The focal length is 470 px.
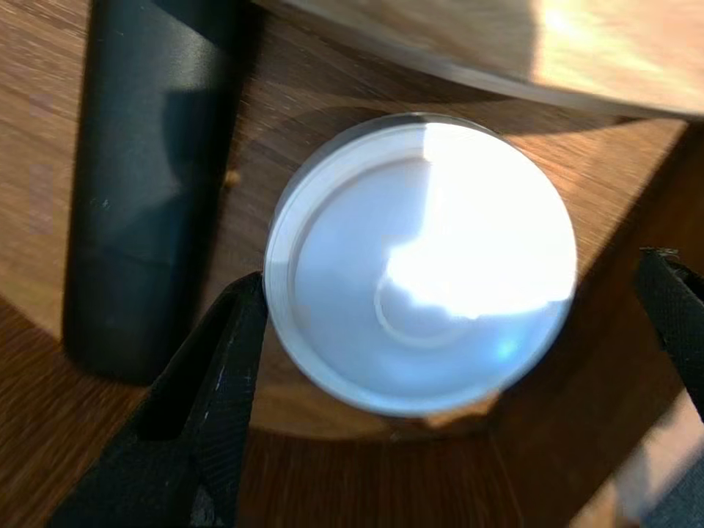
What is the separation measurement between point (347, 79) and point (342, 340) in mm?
100

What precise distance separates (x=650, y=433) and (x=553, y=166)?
9.1cm

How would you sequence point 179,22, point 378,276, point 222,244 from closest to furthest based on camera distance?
point 378,276, point 179,22, point 222,244

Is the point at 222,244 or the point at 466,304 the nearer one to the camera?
the point at 466,304

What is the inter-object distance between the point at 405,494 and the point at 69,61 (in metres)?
0.202

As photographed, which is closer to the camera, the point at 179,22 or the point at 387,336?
the point at 387,336

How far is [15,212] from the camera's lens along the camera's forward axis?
0.185 m

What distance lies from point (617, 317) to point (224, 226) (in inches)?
5.67

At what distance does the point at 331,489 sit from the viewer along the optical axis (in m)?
0.187

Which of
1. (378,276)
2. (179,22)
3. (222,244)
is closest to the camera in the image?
(378,276)

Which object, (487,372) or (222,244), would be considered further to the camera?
(222,244)

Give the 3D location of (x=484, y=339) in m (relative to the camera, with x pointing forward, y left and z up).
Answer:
(0.107, -0.030, -0.017)

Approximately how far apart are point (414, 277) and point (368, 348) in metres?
0.019

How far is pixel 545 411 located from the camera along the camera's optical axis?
17.4 centimetres

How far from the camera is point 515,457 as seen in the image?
0.180 meters

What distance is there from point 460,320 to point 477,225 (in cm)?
2.1

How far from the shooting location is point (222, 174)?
172mm

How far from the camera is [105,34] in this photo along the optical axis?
14.2 cm

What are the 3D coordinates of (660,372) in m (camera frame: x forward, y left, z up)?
(0.133, -0.089, -0.031)

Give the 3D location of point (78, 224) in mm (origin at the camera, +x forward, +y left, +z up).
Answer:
(165, 95, 14)

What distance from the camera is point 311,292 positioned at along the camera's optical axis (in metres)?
0.102

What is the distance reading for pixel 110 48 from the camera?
14.3cm

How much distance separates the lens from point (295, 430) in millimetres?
209
